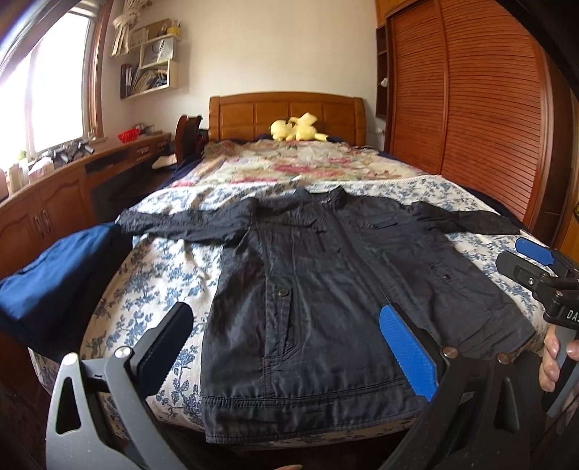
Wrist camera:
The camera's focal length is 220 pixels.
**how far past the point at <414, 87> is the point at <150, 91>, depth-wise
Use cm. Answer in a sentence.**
Relative to the point at <414, 87>, the point at <150, 91> is further back by 27.0 centimeters.

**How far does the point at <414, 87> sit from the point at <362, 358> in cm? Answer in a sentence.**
The distance from the point at <362, 358> to the point at <414, 87> is 174.3 centimeters.

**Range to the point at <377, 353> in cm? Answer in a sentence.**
The point at <377, 353> lies at roughly 21.5 centimeters from the camera.

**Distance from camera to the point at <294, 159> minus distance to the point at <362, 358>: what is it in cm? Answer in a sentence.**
The depth of the point at <294, 159> minus the depth of the point at <362, 358> comes out to 118.2 centimeters.

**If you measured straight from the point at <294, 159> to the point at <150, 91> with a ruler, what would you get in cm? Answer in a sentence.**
Measured point to point, the point at <294, 159> and the point at <150, 91> are 152.4 centimeters apart.

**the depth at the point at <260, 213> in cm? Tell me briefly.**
The point at <260, 213> is at a depth of 56.4 centimeters.

